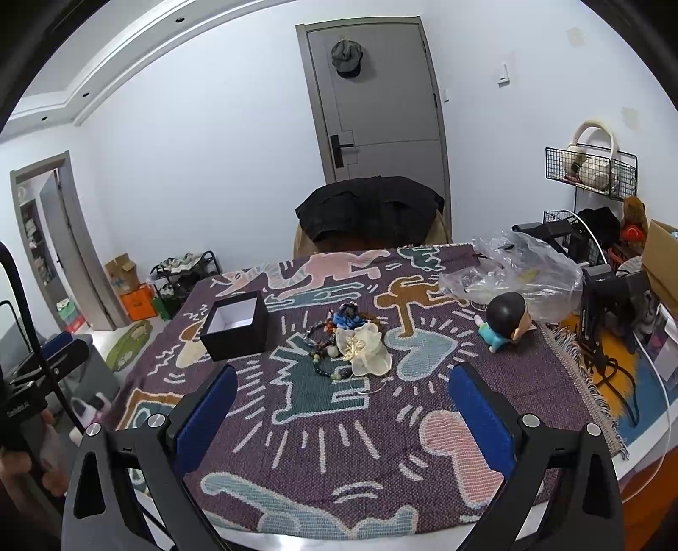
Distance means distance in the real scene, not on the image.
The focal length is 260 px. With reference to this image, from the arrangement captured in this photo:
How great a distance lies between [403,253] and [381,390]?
390 mm

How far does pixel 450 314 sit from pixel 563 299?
20.0cm

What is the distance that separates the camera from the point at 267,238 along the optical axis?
1928mm

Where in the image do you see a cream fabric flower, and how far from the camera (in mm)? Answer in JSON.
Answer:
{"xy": [364, 347], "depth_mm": 366}

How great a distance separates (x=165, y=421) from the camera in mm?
63

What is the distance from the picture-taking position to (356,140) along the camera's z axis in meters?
1.556

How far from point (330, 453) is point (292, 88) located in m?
1.939

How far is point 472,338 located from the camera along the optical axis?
1.197ft

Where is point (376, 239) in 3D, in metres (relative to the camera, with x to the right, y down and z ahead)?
(0.111, -0.173, 0.845)

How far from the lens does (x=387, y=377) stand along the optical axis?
0.339 meters

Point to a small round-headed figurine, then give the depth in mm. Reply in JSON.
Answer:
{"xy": [504, 318], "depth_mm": 292}

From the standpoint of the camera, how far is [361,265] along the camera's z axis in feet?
2.086

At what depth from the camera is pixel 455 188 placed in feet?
5.260

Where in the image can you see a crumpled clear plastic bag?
(521, 266)

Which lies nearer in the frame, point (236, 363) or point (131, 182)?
point (236, 363)

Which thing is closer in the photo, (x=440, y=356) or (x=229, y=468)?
(x=229, y=468)

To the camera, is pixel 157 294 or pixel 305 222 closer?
pixel 305 222

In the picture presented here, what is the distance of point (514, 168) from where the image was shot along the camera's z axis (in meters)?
0.857

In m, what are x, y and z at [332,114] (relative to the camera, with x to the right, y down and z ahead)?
(-0.074, -1.188, 1.456)

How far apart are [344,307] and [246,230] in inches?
67.52
